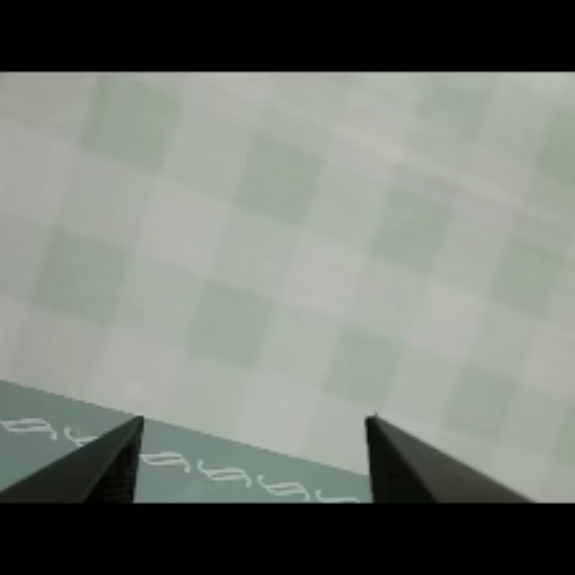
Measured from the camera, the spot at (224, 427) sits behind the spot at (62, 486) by 178 millimetres.
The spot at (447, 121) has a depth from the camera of 331 millimetres.
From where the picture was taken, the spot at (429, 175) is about 332 millimetres away.
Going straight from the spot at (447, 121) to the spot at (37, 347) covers 253 millimetres.
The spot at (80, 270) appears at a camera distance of 292 millimetres.
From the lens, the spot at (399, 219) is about 329 millimetres away.
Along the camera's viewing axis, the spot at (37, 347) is 292 millimetres out.
